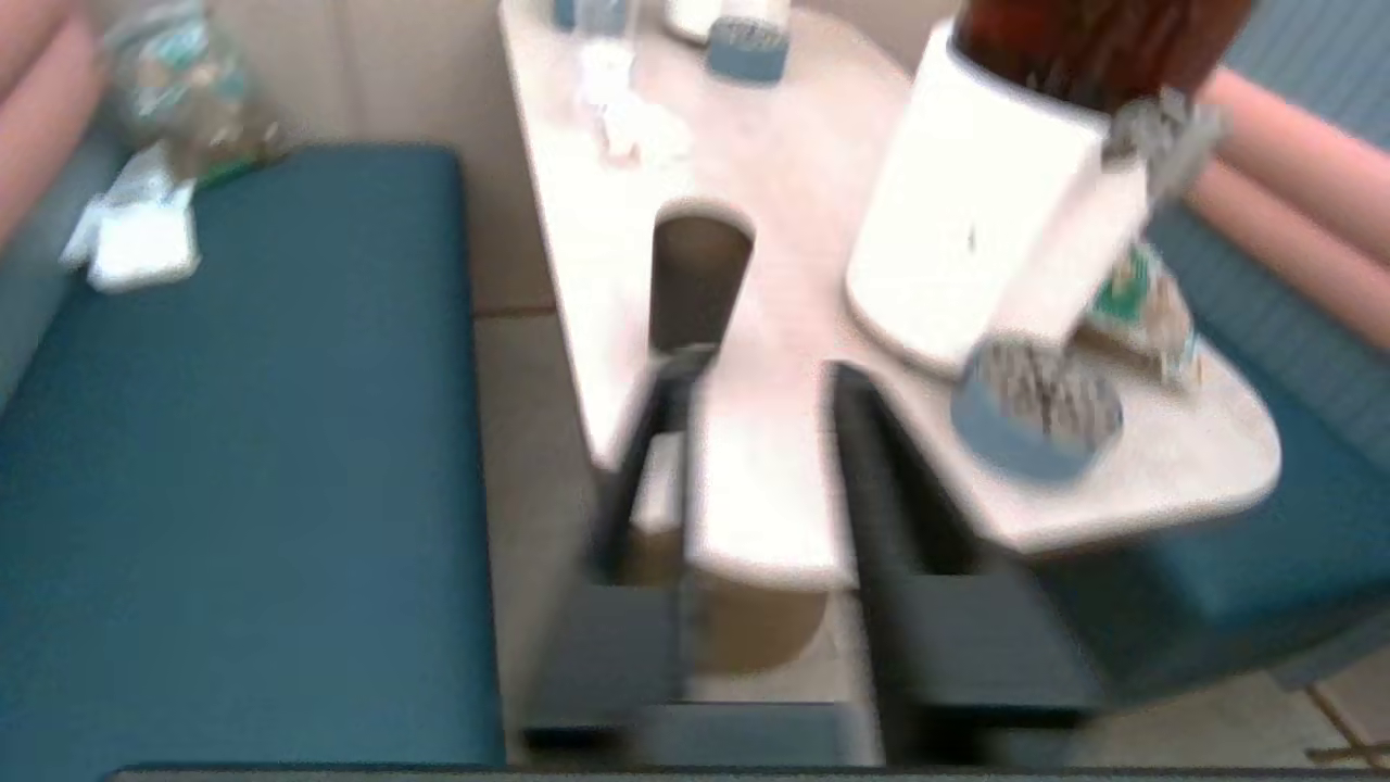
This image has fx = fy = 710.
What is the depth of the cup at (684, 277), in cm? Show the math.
Actual span: about 6.6 cm
Endpoints: (652, 276), (742, 280)
Span in the image = sqrt((742 - 652)^2 + (280 - 276)^2) = 90 px
Depth = focal length * actual span / span in the image = 710 * 6.6 / 90 = 52.1 cm
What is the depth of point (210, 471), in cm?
76.6
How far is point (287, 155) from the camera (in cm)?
125.6
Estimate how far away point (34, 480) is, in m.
0.731
